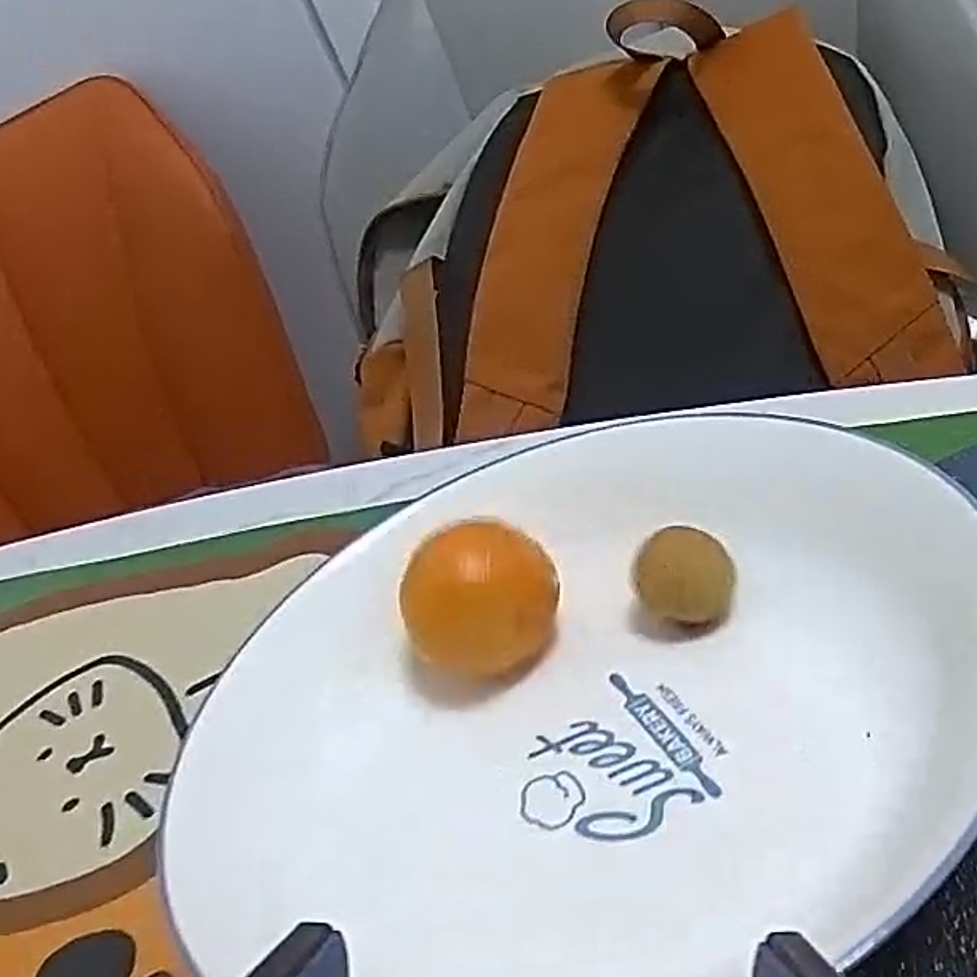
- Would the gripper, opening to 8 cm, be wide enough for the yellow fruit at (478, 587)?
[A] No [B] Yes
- B
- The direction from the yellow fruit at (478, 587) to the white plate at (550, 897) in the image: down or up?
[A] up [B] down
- B
